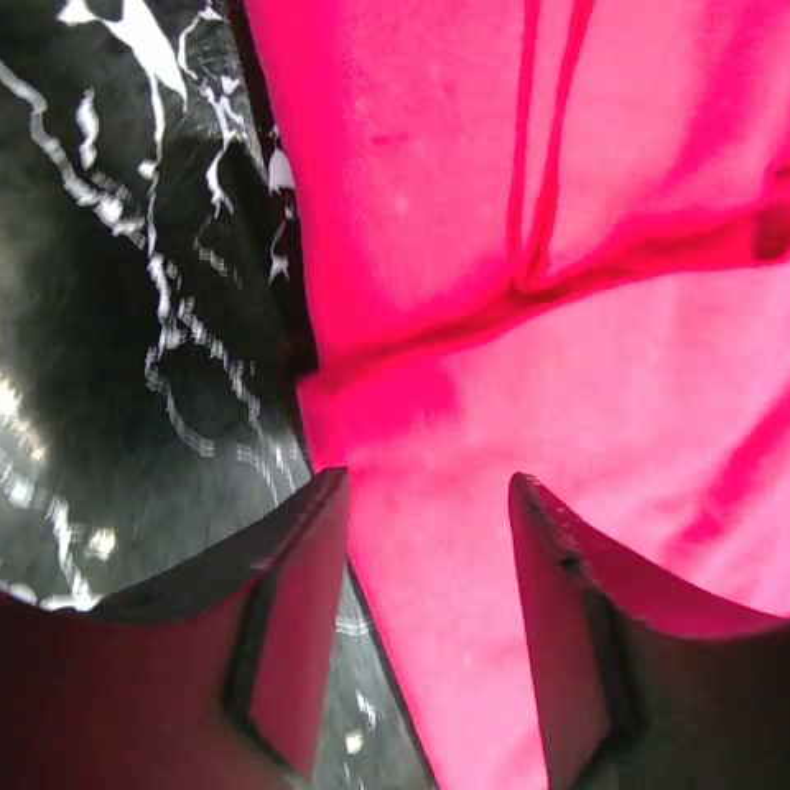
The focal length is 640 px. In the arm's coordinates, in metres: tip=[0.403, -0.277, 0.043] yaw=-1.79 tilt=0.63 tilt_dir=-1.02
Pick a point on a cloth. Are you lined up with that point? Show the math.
Cloth: at (629, 247)
Spot straight below the gripper: (397, 450)
Offset right in the picture ≈ 0.073 m
Offset up in the picture ≈ 0.045 m
Picture right, in the arm's axes = (cos(yaw), sin(yaw)) = (cos(-1.79), sin(-1.79)) = (-0.217, -0.976)
Picture up, in the arm's axes = (-sin(yaw), cos(yaw)) = (0.976, -0.217)
Move = offset right × picture right + offset up × picture up = 0.073 × (-0.217, -0.976) + 0.045 × (0.976, -0.217) = (0.028, -0.081) m
Goal = tip + move = (0.403, -0.277) + (0.028, -0.081) = (0.431, -0.358) m
Length of the move = √(0.028² + (-0.081)²) = 0.086 m
Lined up (within 0.02 m)? 0.086 ≥ 0.02, so no
